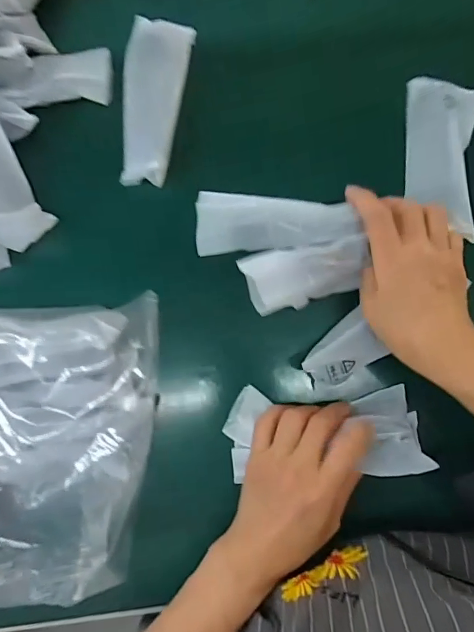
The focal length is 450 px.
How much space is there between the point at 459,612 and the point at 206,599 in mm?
163

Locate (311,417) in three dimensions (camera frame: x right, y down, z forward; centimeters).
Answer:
(5.6, 7.5, 33.3)

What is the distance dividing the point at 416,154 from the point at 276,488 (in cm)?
29.9

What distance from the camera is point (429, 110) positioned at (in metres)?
0.381

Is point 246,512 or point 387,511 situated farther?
point 387,511

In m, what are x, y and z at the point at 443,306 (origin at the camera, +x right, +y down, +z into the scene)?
(0.145, -0.006, 0.315)

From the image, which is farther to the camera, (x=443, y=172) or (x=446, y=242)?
(x=443, y=172)

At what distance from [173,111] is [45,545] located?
0.340 m

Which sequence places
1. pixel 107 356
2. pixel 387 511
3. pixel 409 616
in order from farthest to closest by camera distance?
pixel 387 511
pixel 107 356
pixel 409 616

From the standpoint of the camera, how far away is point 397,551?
11.54 inches

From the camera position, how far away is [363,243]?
1.128 feet

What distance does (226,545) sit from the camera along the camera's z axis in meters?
0.321

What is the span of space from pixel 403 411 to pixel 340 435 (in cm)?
6.5

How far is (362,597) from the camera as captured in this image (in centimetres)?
26.4

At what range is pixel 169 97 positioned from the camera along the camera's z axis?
0.382 m

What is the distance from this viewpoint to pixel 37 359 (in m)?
0.310

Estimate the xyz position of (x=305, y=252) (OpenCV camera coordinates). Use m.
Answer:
(0.050, -0.046, 0.327)

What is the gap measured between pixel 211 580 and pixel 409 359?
0.690 ft

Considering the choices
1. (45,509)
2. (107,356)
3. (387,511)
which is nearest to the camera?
(45,509)

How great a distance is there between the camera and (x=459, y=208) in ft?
1.194

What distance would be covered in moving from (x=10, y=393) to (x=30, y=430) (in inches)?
1.44

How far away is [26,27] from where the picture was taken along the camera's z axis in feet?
1.281

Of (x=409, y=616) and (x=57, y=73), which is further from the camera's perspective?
(x=57, y=73)
